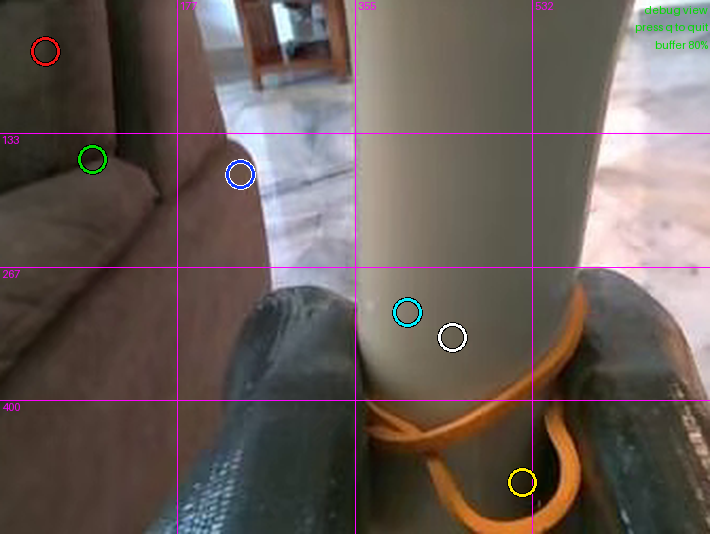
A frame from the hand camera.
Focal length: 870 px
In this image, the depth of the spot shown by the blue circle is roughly one thousand one hundred thirteen millimetres.
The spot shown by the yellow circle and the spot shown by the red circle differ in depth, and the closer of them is the spot shown by the yellow circle.
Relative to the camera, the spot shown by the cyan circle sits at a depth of seventy-three millimetres.
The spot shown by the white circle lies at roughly seventy-two millimetres from the camera.
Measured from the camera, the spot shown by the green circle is nine hundred nineteen millimetres away.
